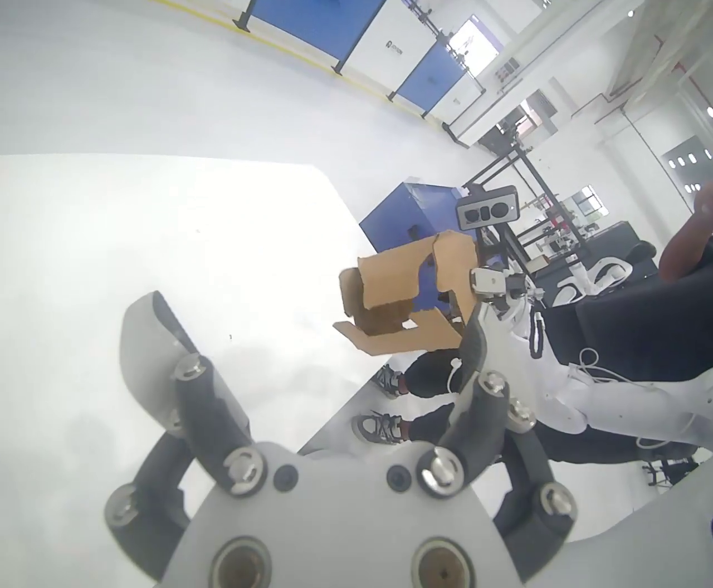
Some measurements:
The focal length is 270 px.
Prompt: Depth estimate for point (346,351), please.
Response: approx. 0.57 m

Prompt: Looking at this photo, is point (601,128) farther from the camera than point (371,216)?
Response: yes

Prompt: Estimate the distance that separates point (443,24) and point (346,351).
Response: approx. 5.85 m

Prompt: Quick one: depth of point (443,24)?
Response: approx. 3.98 m

